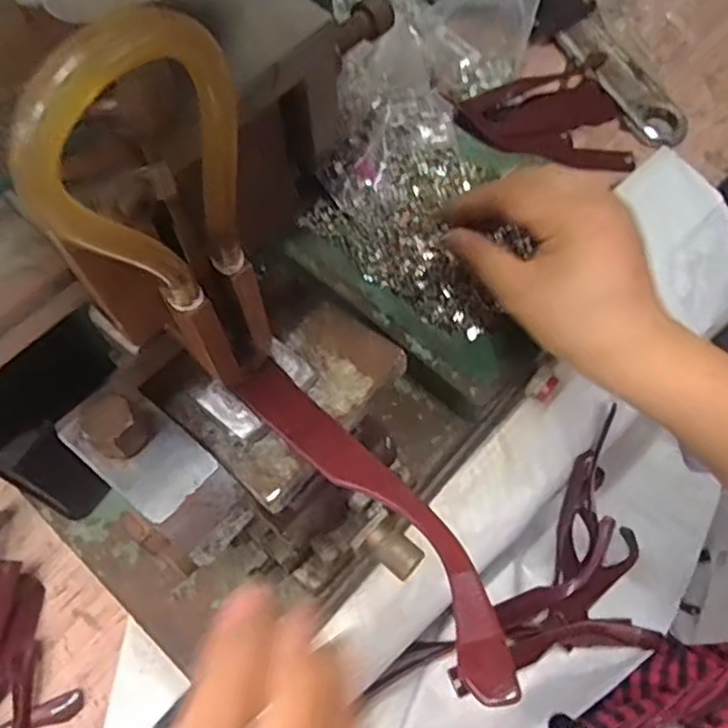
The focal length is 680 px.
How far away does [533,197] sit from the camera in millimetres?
342

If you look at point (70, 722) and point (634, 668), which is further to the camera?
point (634, 668)

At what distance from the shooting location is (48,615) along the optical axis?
397 mm

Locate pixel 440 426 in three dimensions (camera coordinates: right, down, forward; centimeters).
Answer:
(4.5, 3.7, 40.0)

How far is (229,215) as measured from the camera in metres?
0.183

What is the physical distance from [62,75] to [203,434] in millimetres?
160

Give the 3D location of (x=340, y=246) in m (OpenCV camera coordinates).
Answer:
(-0.015, -0.074, 0.427)

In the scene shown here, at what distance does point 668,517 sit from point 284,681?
0.548 m

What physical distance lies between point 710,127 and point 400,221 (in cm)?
31.3

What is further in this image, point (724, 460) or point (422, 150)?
point (422, 150)

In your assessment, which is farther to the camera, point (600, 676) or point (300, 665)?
point (600, 676)

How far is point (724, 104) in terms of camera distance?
57.7cm

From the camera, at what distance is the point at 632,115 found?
1.831ft

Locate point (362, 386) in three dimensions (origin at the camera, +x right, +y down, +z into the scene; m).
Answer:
(0.000, 0.008, 0.259)

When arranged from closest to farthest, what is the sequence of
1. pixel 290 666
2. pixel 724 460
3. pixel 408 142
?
pixel 290 666, pixel 724 460, pixel 408 142

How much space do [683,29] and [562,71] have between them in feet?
0.425

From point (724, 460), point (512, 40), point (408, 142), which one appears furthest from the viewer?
point (512, 40)

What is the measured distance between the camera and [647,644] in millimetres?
463

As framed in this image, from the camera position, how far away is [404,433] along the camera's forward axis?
1.308 feet

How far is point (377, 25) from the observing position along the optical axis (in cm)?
20.5

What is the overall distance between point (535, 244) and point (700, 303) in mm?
243

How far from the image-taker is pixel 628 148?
1.795 feet

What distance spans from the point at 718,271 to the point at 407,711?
1.295 ft
